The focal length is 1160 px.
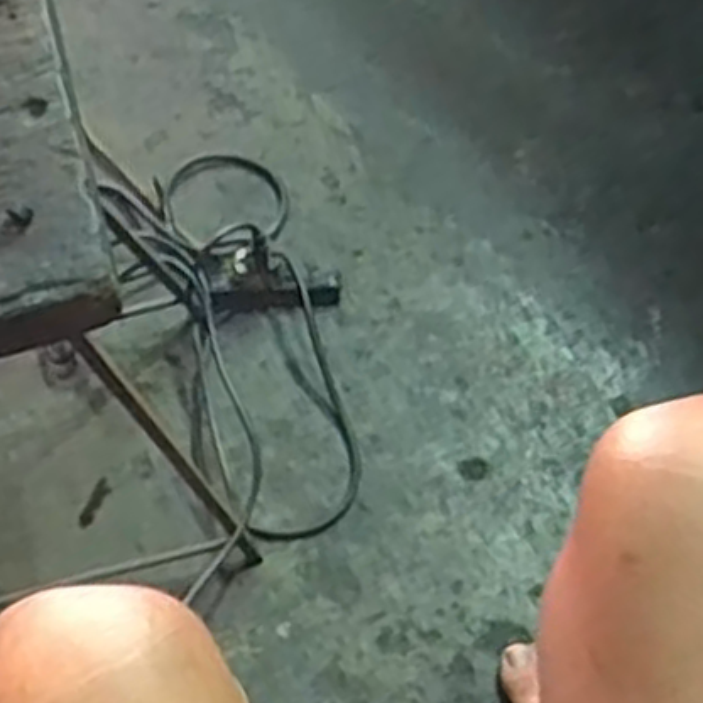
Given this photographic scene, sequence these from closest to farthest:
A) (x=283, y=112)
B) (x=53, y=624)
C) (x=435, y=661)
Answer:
(x=53, y=624)
(x=435, y=661)
(x=283, y=112)

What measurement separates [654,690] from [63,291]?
1.170 ft

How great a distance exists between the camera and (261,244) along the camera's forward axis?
113.0 cm

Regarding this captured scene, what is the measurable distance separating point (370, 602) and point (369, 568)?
31 millimetres

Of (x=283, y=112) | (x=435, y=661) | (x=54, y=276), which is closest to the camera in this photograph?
(x=54, y=276)

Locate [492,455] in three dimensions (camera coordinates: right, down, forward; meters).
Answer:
(0.134, 0.099, 1.094)

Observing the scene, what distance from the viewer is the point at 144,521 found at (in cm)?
106.8

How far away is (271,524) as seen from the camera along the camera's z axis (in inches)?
42.03

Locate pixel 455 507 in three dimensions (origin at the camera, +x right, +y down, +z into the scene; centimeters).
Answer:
(9.7, 14.5, 107.1)

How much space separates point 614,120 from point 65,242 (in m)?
0.809

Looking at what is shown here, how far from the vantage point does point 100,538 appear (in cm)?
106.6

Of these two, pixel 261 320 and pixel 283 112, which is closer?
pixel 261 320

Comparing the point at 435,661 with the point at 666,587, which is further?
the point at 435,661

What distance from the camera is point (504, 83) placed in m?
1.301

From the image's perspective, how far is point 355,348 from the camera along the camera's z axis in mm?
1146

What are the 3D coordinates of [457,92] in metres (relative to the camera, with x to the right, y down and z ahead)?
(0.118, -0.290, 1.303)

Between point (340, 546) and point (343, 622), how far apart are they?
0.230 feet

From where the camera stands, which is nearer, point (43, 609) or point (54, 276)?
point (43, 609)

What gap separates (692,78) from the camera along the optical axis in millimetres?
1303

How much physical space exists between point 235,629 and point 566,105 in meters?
0.671

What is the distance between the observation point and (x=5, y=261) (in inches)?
24.40

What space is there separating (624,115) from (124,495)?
67.3 cm

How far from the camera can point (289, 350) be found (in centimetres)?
113.8
